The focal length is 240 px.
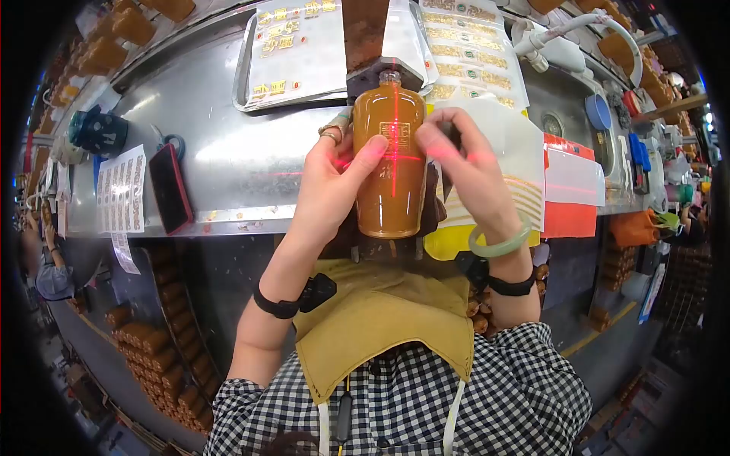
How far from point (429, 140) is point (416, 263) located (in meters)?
0.32

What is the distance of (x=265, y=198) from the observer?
34.6 centimetres

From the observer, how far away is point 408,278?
0.40 metres

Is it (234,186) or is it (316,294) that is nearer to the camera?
(316,294)

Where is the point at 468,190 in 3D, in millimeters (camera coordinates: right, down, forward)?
(82, -25, 187)

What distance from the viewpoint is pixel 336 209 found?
211 mm

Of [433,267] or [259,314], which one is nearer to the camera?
[259,314]

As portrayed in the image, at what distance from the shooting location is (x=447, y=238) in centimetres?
36.1

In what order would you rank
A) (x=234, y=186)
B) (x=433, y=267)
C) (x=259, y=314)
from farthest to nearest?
(x=433, y=267) → (x=234, y=186) → (x=259, y=314)

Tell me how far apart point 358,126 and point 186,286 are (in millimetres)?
1326

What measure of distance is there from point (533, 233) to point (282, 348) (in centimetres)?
47.9

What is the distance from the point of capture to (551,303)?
106.7 centimetres

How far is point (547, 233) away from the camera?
1.232 ft

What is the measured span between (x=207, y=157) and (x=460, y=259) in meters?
0.45

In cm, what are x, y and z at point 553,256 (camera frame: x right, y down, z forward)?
(104.4, 20.5, 104.1)

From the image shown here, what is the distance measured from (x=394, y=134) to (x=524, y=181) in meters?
0.29

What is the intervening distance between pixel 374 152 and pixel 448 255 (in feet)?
0.73

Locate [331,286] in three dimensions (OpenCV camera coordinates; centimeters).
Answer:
(-5.6, 9.0, 30.8)

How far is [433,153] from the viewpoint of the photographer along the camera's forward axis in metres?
0.19

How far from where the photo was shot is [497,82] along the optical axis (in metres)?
0.34

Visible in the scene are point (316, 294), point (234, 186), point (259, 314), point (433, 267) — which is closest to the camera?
point (259, 314)

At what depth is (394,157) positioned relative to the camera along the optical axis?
0.22m
